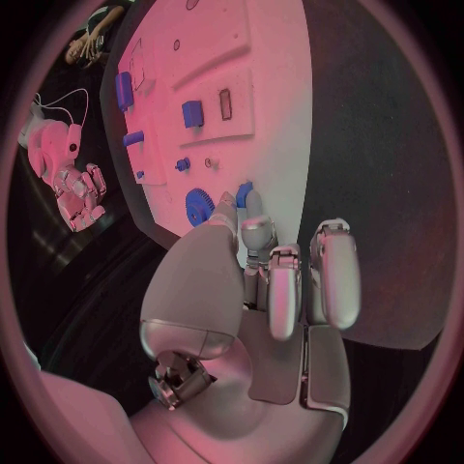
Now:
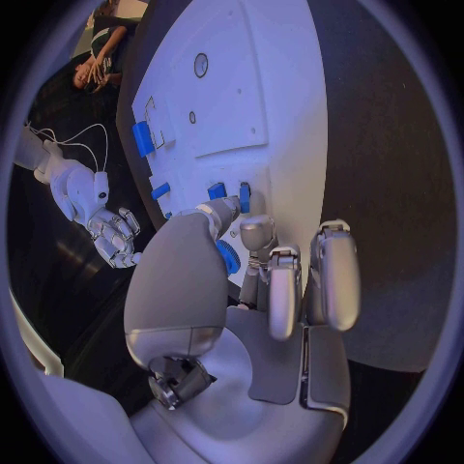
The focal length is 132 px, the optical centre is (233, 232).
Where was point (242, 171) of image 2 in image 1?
[223, 83]
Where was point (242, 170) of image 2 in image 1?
[223, 82]
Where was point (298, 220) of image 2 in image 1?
[290, 130]
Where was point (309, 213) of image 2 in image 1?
[304, 118]
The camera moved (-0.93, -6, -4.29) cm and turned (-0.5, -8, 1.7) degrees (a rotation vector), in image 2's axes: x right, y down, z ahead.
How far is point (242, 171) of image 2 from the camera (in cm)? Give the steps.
In image 1: (223, 83)
Lens distortion: too large to triangulate
Estimated depth: about 13.5 cm
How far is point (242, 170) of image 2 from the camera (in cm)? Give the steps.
In image 1: (223, 82)
Lens distortion: too large to triangulate
Estimated depth: about 13.4 cm
